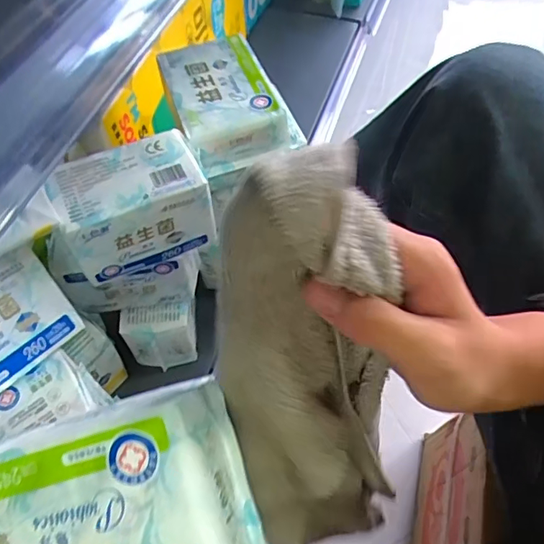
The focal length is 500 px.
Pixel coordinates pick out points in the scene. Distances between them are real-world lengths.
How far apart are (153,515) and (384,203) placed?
1.322 feet

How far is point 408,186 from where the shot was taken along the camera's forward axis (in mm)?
449

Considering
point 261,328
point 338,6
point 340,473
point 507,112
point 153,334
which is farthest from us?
point 338,6

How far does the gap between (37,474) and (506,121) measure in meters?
0.39

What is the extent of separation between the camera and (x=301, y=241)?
19.1cm

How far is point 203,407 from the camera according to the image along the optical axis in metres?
0.26

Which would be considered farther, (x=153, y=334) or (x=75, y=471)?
(x=153, y=334)

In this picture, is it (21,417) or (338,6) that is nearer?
(21,417)

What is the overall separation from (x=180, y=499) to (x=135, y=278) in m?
0.36

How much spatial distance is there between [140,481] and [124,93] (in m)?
0.54

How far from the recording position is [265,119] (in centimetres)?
51.3

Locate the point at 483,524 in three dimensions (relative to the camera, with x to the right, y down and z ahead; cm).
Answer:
(19.5, 23.4, 46.1)

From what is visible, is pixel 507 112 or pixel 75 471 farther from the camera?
pixel 507 112

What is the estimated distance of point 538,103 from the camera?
0.38 metres

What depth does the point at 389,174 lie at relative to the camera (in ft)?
1.58

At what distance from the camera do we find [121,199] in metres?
0.46

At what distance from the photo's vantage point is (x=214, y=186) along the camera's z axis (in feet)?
1.87

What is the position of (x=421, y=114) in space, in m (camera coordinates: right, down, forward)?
(0.133, -0.140, 0.443)

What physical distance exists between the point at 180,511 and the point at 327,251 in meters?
0.14

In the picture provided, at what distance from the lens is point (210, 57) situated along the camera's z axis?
57.8cm

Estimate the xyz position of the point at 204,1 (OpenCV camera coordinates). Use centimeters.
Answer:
(-11.0, -44.1, 81.3)

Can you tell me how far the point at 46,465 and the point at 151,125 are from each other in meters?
0.58

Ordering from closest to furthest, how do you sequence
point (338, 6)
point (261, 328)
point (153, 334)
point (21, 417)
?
point (261, 328) < point (21, 417) < point (153, 334) < point (338, 6)
